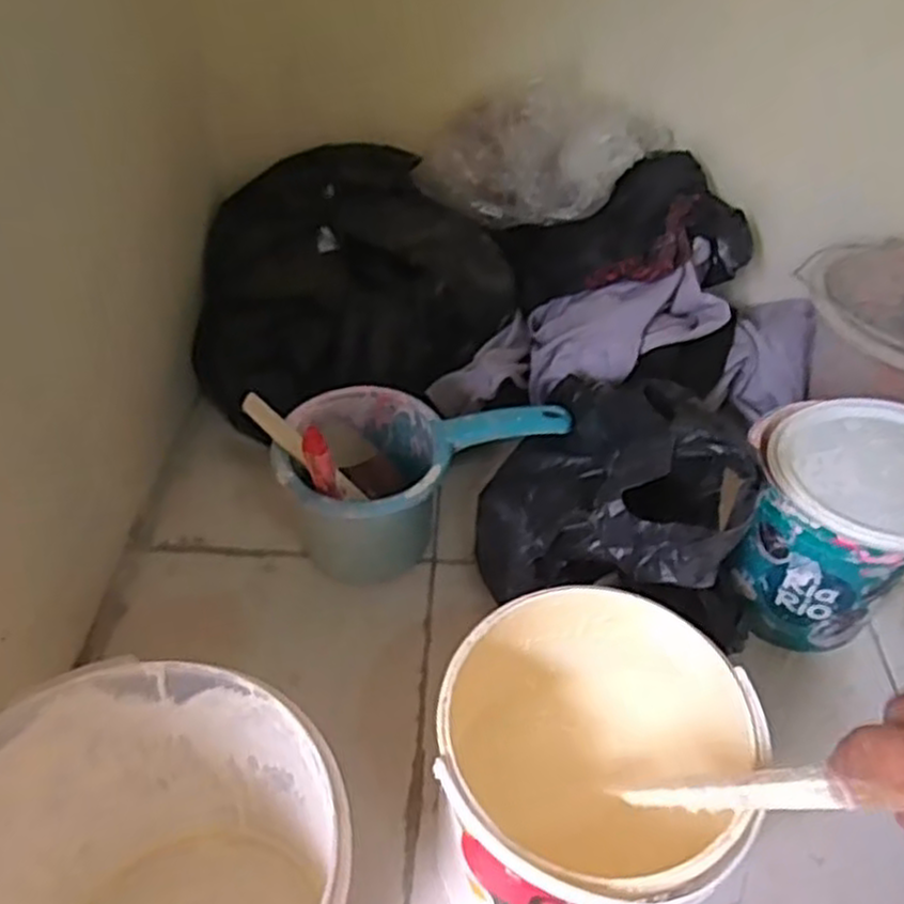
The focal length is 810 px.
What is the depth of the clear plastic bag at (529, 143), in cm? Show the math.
Edge pixels: (426, 148), (671, 148)
Actual size ≈ 24.7 cm
Apparent size = 671 − 426 = 245 px
Distance from the camera = focal length × actual size / apparent size = 810 × 24.7 / 245 = 81.7 cm
